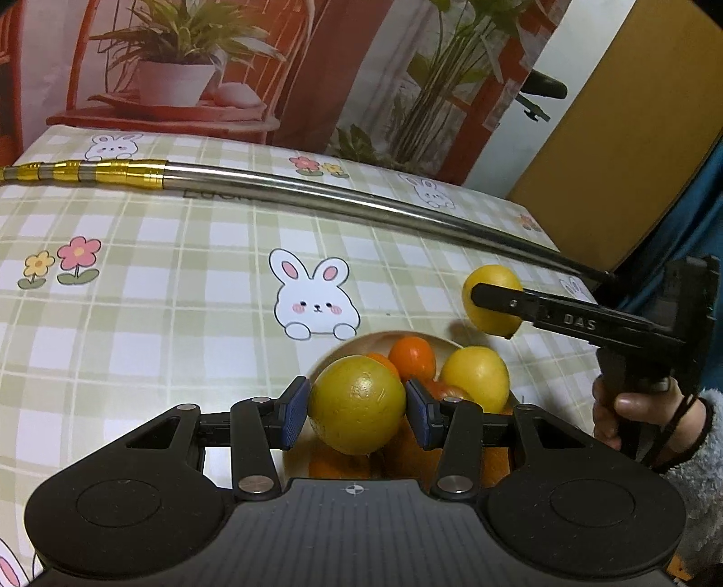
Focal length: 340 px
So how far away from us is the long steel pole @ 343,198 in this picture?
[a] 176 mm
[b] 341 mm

[b]

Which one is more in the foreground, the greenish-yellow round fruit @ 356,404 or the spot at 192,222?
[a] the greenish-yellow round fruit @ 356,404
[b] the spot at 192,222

[a]

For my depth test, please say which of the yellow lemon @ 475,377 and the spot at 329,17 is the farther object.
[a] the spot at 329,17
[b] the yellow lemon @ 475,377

[a]

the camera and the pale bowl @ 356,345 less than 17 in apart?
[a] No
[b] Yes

[b]

